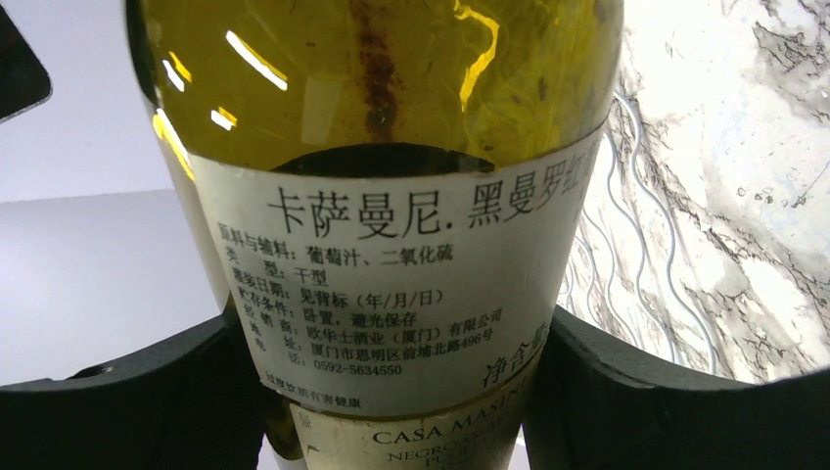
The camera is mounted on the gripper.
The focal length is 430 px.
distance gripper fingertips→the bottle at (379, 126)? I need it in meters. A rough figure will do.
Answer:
0.10 meters.
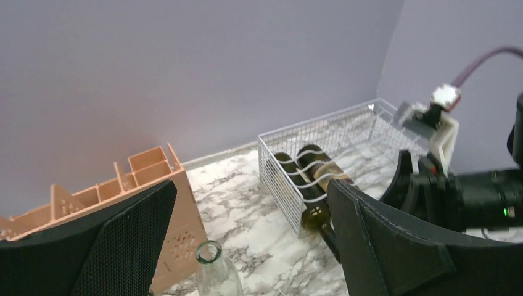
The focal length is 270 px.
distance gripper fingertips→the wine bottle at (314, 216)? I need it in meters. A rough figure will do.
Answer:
0.43 meters.
